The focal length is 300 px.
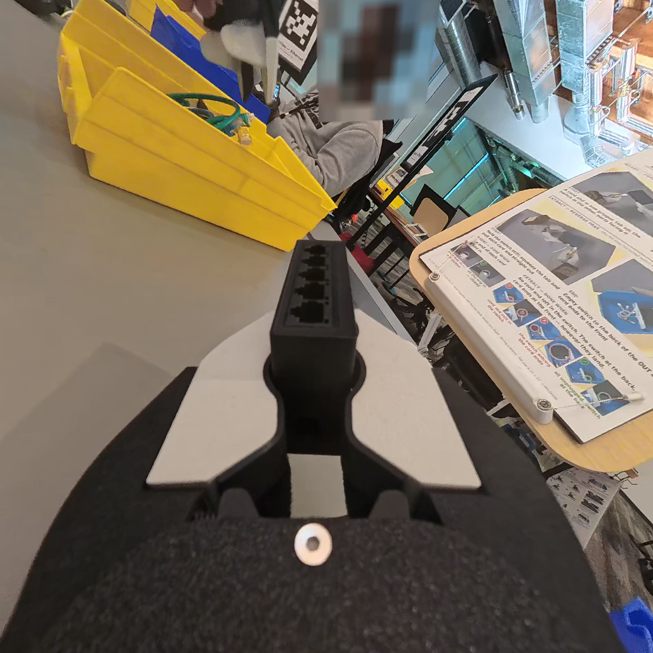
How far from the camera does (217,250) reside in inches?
13.67

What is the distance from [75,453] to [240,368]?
0.115 meters

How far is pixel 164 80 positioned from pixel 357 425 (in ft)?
1.722

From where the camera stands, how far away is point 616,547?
2.926m

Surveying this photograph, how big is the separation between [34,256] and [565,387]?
1.550 ft

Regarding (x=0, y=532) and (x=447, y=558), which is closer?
(x=447, y=558)

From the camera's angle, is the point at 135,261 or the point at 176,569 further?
the point at 135,261

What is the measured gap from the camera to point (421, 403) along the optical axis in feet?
0.268

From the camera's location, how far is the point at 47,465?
12.7cm

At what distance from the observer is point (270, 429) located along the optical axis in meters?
0.072

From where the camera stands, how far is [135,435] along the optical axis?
6.9 cm

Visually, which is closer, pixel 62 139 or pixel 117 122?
pixel 117 122

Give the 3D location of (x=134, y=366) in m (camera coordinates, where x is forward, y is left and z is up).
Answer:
(0.186, 0.124, -0.026)

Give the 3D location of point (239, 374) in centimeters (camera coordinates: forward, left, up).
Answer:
(8.9, 2.7, -1.5)

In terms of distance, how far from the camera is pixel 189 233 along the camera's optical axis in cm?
33.4

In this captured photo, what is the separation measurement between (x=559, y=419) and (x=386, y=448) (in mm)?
333

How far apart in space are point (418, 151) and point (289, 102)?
0.579m

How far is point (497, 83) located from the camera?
17.279ft

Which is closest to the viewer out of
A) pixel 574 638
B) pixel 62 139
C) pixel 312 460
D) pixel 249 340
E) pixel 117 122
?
pixel 574 638

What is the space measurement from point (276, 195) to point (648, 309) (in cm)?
44.1

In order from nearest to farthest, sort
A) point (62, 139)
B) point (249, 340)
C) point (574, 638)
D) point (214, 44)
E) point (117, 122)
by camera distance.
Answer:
point (574, 638) < point (249, 340) < point (117, 122) < point (62, 139) < point (214, 44)

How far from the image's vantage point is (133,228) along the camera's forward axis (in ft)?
0.902

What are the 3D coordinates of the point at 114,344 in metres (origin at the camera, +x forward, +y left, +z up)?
(0.187, 0.137, -0.012)
